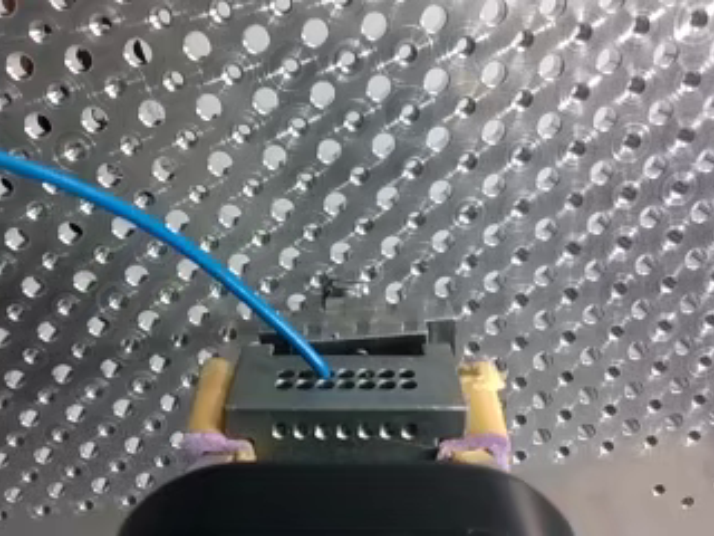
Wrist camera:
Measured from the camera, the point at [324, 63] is 234 mm away.
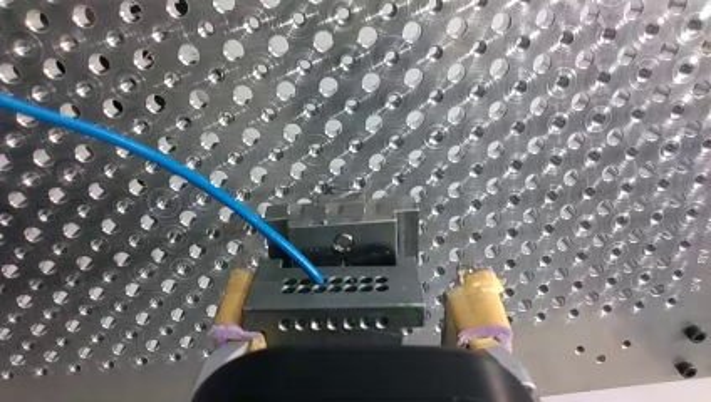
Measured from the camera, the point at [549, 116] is 251 mm away.
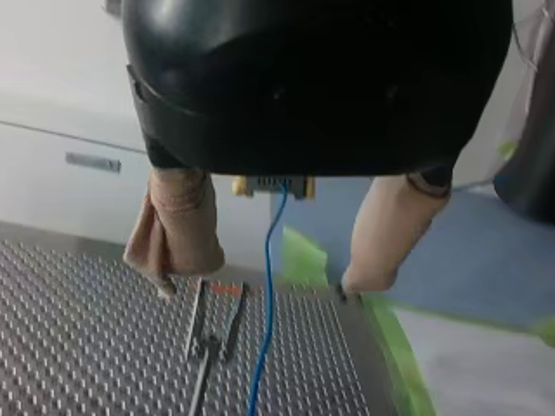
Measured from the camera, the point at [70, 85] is 1321 mm away.
